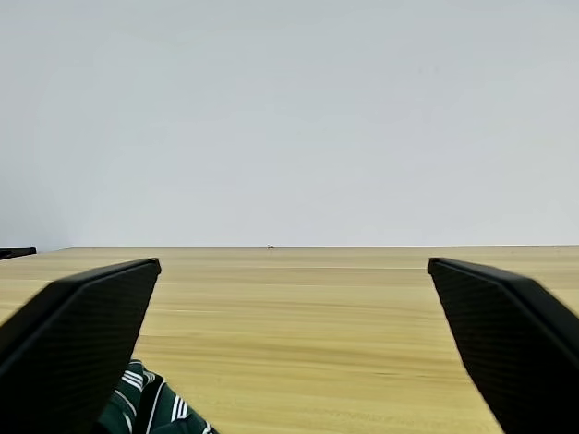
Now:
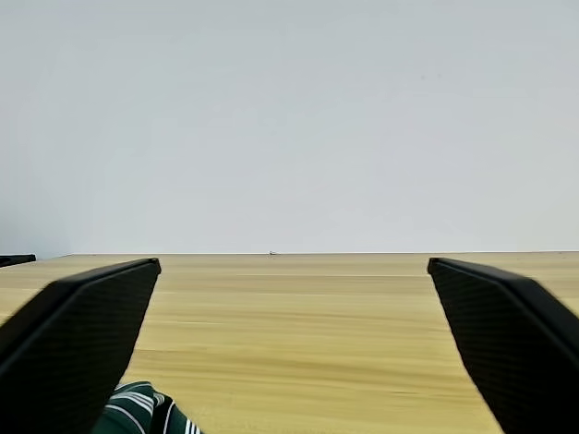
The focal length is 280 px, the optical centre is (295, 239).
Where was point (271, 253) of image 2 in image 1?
[270, 247]
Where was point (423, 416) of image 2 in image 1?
[406, 395]
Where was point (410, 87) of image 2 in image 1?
[407, 80]
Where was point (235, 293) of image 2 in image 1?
[232, 283]
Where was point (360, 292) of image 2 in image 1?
[354, 283]
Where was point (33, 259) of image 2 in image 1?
[34, 251]
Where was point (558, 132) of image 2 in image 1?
[555, 126]
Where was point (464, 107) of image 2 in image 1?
[462, 101]
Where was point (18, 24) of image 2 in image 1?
[18, 18]
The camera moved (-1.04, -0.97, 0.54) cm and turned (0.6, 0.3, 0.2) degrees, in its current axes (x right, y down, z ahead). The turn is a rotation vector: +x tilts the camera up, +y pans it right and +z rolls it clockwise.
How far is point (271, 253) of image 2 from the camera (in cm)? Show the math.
Match in image 1: (270, 247)
Lens distortion: small
Corrected for the turn = (270, 247) rotated by (-0.6, -0.3, -0.2) degrees = (269, 250)
Parallax in y = 250 - 253 = -3 px, too small to triangulate
Estimated depth: about 78.0 cm
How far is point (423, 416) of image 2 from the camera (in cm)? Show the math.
Match in image 1: (406, 395)
Lens distortion: small
Corrected for the turn = (406, 395) rotated by (-0.6, -0.3, -0.2) degrees = (406, 398)
Parallax in y = 398 - 416 = -18 px
Pixels from centre = 398 - 239 = 159 px
Depth = (focal length * move down - pixels from centre * move ahead) / parallax = (280 * (-0.97) - 159 * 0.54) / (-18) = (-271.6 - 85.86) / (-18) = -357.46 / (-18) = 19.9 cm
